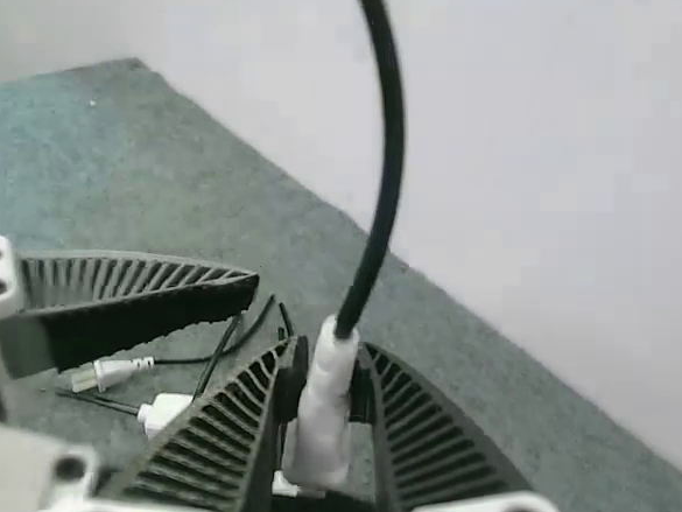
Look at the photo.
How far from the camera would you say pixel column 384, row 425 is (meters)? around 0.096 meters
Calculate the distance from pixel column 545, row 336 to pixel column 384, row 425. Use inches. around 16.1 inches
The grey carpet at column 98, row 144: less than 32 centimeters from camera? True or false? false
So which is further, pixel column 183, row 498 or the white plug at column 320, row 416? the white plug at column 320, row 416
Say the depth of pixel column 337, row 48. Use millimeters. around 482 millimeters
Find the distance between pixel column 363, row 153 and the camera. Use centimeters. around 52.0 centimeters
